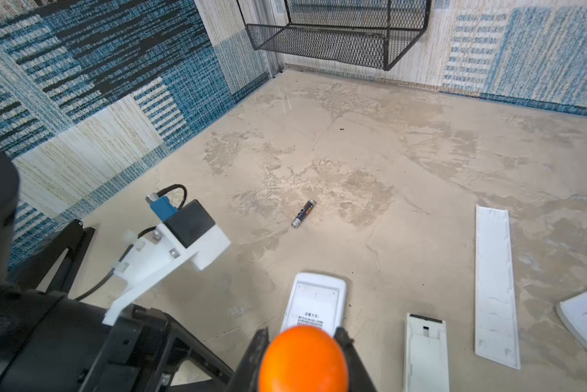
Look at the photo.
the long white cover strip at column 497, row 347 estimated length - 14.8 cm
